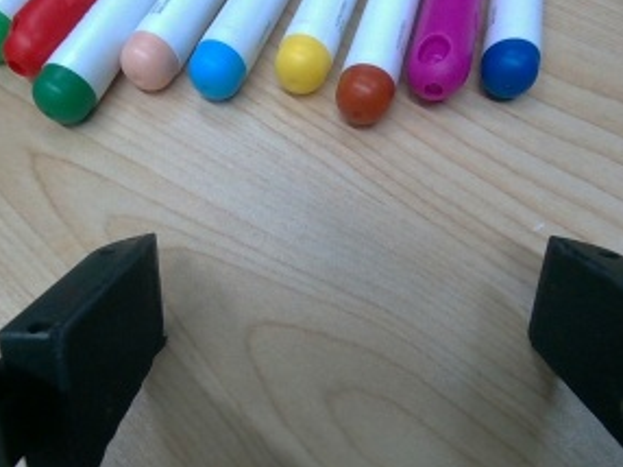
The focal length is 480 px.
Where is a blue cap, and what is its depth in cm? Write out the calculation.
Location: (214, 66)
Endpoints: (196, 50), (236, 90)
Size in pixels = sqrt((236 - 196)^2 + (90 - 50)^2) = 57 px
Real size: about 1.4 cm
Depth = focal length * real size / size in pixels = 480 * 1.4 / 57 = 11.8 cm
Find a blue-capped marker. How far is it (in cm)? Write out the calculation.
Location: (510, 62)
Endpoints: (487, 38), (542, 41)
Size in pixels = sqrt((542 - 487)^2 + (41 - 38)^2) = 55 px
Real size: about 1.4 cm
Depth = focal length * real size / size in pixels = 480 * 1.4 / 55 = 12.2 cm
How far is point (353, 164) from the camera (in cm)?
12.3
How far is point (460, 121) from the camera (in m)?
0.130
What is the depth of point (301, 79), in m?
0.126
